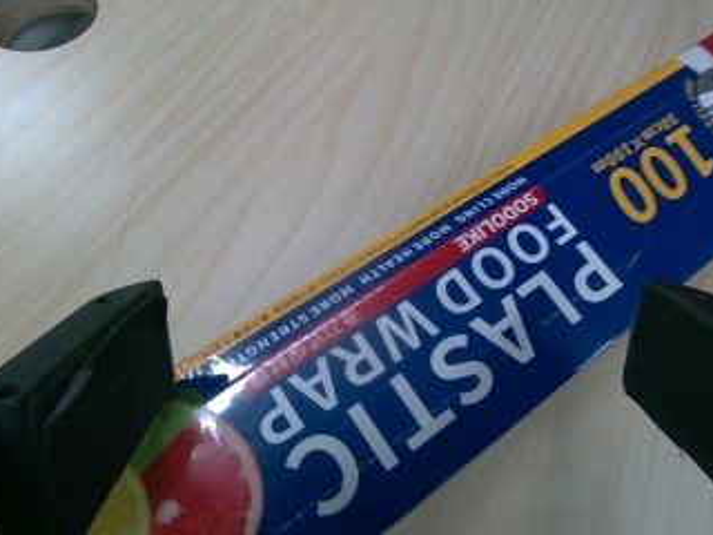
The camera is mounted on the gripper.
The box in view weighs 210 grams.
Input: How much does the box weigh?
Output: The box weighs 210 grams.
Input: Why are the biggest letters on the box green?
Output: The biggest letters on the box are white, not green.
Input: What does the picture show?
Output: A long blue box of plastic food wrap lies upside down to the camera on a pale wood-grain surface, with two black gripper fingers at the edges.
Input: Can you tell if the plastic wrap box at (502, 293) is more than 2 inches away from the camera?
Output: Yes
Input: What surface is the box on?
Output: It is on a light wood-grain surface.
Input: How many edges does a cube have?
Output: A cube has 12 edges.
